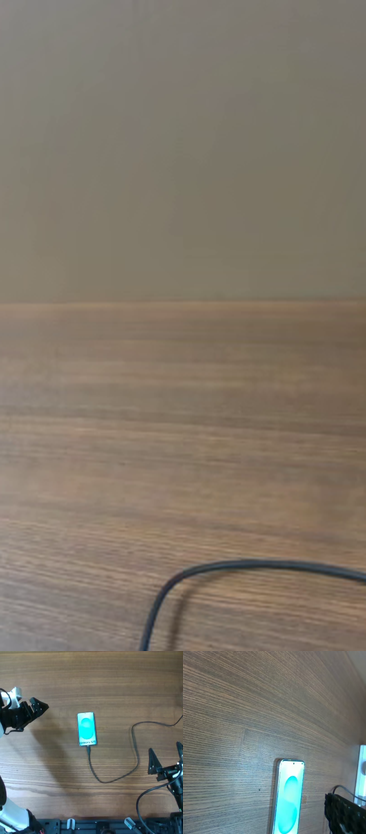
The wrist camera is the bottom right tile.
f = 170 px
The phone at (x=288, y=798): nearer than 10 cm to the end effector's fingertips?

no

